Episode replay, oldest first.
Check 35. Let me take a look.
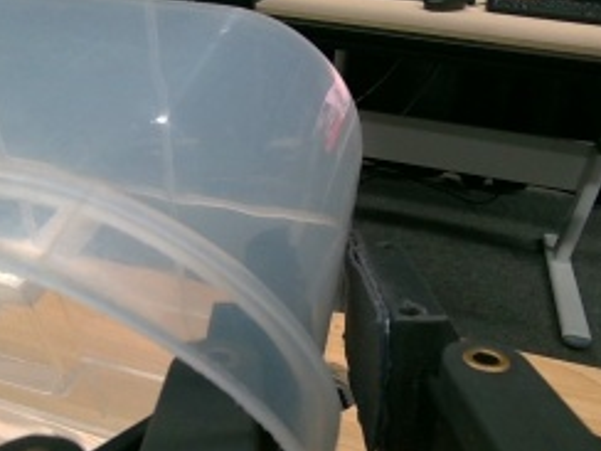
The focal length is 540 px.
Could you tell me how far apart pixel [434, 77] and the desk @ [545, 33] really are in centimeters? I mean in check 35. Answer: Approximately 74cm.
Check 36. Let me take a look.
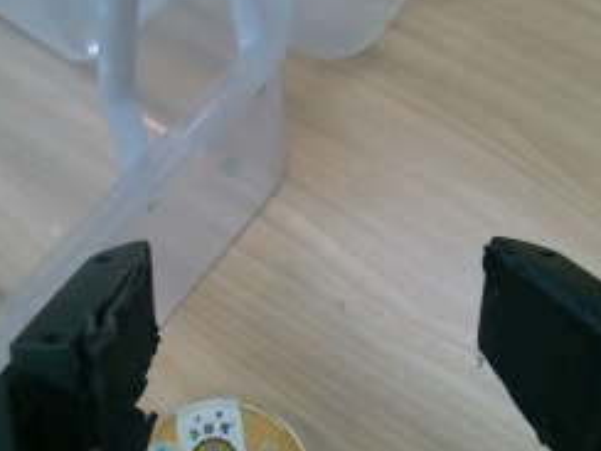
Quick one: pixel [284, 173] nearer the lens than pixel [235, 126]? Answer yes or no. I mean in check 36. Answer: no
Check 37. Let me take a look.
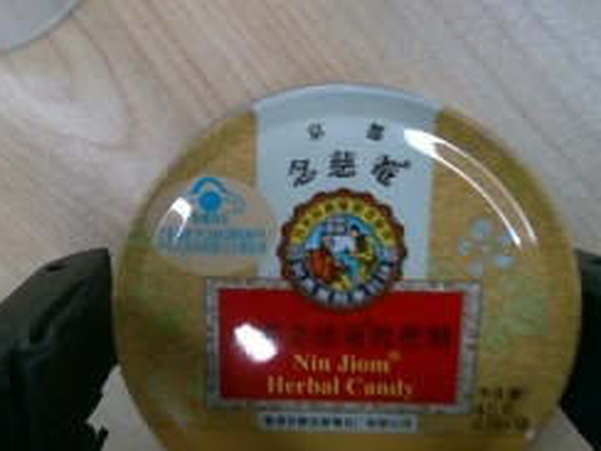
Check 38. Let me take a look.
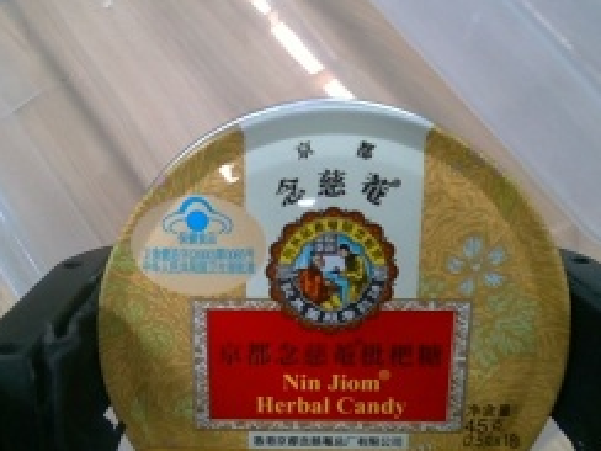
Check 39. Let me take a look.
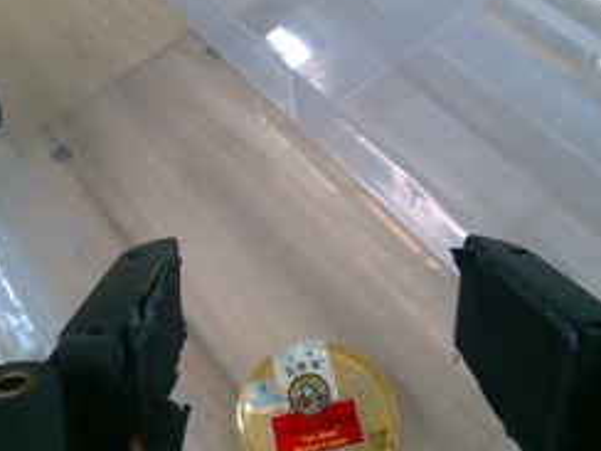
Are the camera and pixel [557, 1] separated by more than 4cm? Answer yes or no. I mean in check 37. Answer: yes
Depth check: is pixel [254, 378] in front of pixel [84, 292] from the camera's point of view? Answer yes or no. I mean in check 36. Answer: no
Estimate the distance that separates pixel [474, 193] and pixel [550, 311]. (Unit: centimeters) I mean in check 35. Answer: They're about 64cm apart.
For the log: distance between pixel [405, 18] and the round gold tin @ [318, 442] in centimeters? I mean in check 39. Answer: ~27cm
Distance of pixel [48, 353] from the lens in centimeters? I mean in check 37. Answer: Looks like 6cm.
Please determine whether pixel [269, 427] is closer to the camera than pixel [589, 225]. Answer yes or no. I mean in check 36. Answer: yes
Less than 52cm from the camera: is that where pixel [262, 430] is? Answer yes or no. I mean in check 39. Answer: yes
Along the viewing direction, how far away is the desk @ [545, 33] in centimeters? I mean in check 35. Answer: 104cm.
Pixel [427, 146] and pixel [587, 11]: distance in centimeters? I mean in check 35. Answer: Best guess: 56cm.
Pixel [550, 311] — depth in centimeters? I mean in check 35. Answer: That's 150cm.
